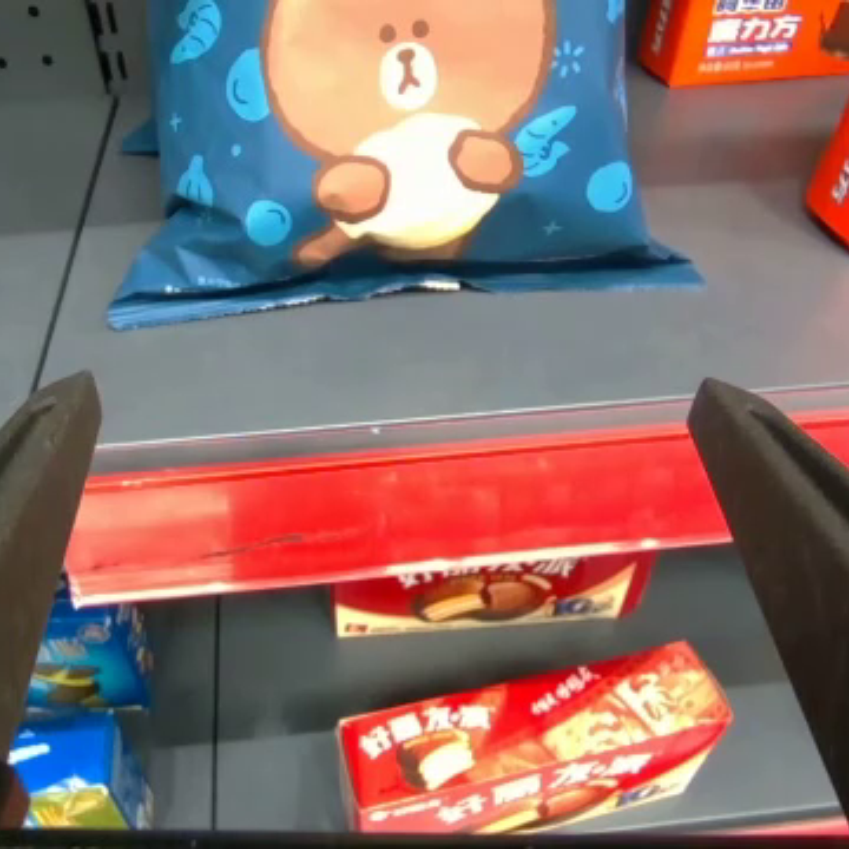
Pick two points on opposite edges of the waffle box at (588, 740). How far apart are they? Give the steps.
True size: about 25.6 cm
Endpoints: (347, 796), (729, 709)
Size in pixels = sqrt((729 - 347)^2 + (796 - 709)^2) = 392 px
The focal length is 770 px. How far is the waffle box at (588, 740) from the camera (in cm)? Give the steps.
Depth = focal length * true size / size in pixels = 770 * 25.6 / 392 = 50.3 cm
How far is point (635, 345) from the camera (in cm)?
26.3
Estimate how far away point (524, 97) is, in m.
0.270
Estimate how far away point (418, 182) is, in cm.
27.1
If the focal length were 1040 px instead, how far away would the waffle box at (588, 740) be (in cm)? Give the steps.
Depth = focal length * true size / size in pixels = 1040 * 25.6 / 392 = 67.9 cm
